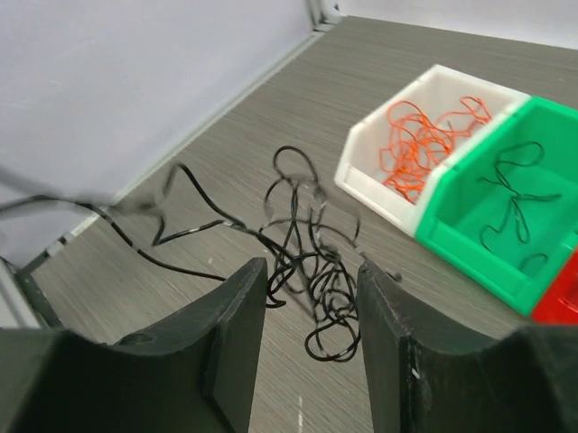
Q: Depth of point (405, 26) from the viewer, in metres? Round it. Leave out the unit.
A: 0.68
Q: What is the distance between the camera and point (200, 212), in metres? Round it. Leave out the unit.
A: 0.53
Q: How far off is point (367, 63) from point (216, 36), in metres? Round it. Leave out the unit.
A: 0.27
